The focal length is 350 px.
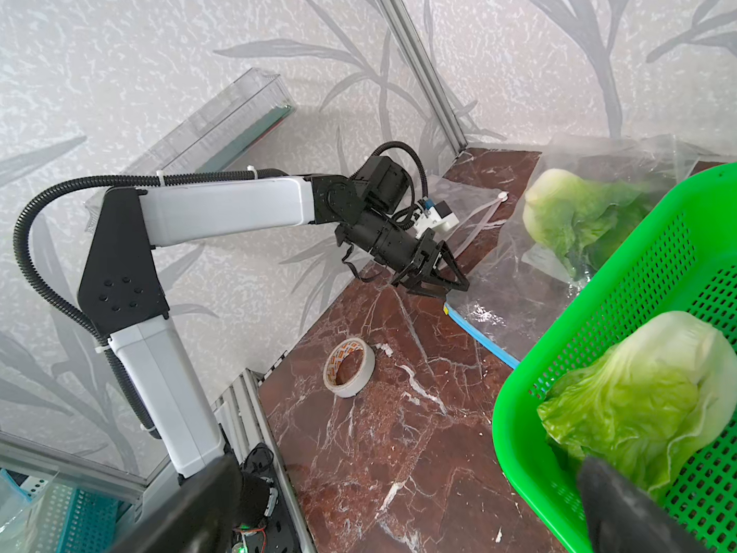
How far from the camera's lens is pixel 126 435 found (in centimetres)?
76.2

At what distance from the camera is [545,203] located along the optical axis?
459 millimetres

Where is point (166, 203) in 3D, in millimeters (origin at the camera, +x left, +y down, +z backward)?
(194, -67, -366)

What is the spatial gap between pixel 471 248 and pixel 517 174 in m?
0.18

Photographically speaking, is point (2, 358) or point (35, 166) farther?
point (2, 358)

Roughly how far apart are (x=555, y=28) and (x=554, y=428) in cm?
54.7

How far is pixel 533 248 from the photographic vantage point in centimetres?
52.8

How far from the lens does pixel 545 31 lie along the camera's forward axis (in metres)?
0.53

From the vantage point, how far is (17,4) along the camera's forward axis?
0.52 m

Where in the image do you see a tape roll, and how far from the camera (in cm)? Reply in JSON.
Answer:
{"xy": [349, 369], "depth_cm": 62.7}

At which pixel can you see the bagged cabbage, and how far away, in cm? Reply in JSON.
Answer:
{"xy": [565, 216], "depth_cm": 41.6}

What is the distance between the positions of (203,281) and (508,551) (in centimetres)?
65.9

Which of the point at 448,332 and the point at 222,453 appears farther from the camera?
the point at 448,332

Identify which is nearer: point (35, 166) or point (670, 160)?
point (670, 160)

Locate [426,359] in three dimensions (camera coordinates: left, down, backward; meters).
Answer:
(-0.092, 0.120, -0.536)

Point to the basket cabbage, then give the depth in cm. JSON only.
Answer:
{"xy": [661, 390], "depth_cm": 24.4}

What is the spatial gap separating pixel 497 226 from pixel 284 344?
54.5cm

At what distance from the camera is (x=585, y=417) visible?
0.878 feet

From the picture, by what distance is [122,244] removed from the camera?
34.3 centimetres

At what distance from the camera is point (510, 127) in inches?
28.95
